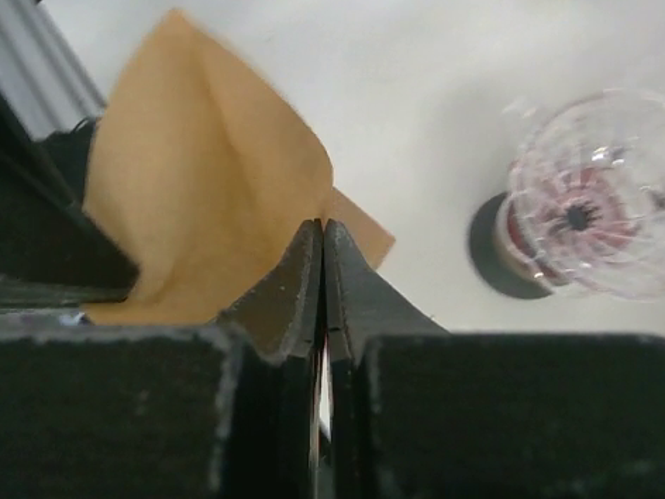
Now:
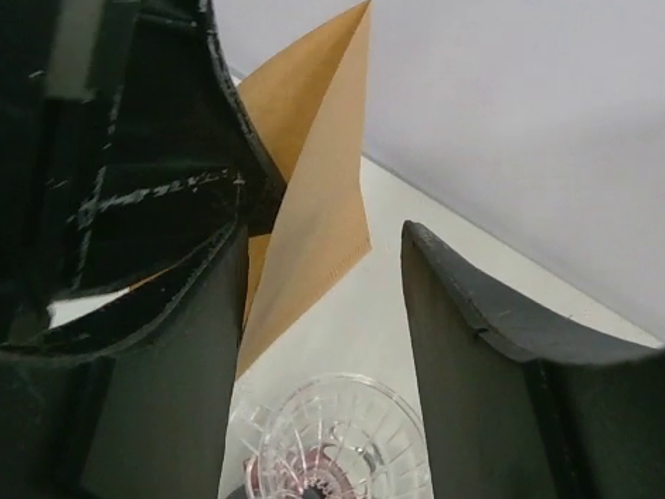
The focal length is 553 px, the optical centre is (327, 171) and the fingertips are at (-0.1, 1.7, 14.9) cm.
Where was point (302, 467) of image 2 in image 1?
[572, 183]
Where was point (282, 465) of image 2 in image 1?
[549, 172]
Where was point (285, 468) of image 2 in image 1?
[551, 176]
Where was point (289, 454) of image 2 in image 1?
[559, 164]
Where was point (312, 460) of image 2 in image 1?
[584, 179]
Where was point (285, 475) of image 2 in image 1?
[549, 184]
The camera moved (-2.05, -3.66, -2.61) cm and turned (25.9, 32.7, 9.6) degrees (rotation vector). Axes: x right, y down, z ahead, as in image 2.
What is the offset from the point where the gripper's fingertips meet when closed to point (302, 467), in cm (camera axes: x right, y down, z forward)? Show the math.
In image 1: (572, 183)
Lens distortion: small
Corrected for the turn = (572, 183) rotated by (-25.9, -32.7, -9.6) degrees = (266, 431)
Disparity in x = 266 − 302 = -36 px
Pixels from centre = 266 − 327 = -61 px
Depth = (focal length × move right − pixels from centre × move ahead) ÷ disparity = (553 × (-2.05) − (-61) × (-2.61)) ÷ (-36) = (-1133.65 − 159.21) ÷ (-36) = -1292.86 ÷ (-36) = 35.9 cm
Right of the camera ≈ -1.6 cm
Down from the camera ≈ 19.5 cm
Offset = (right, down, depth) − fingertips = (-1.6, 19.5, 35.9) − (-0.1, 1.7, 14.9) = (-1.5, 17.8, 21.0) cm
Would closing now pinch that exact spot? no
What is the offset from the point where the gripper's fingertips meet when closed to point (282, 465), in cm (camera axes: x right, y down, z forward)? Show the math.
In image 1: (549, 172)
Lens distortion: small
Corrected for the turn = (549, 172) rotated by (-25.9, -32.7, -9.6) degrees = (242, 426)
Disparity in x = 242 − 282 = -40 px
Pixels from centre = 242 − 327 = -85 px
Depth = (focal length × move right − pixels from centre × move ahead) ÷ disparity = (553 × (-2.05) − (-85) × (-2.61)) ÷ (-40) = (-1133.65 − 221.85) ÷ (-40) = -1355.5 ÷ (-40) = 33.9 cm
Right of the camera ≈ -2.8 cm
Down from the camera ≈ 18.3 cm
Offset = (right, down, depth) − fingertips = (-2.8, 18.3, 33.9) − (-0.1, 1.7, 14.9) = (-2.7, 16.6, 19.0) cm
Would closing now pinch that exact spot? no
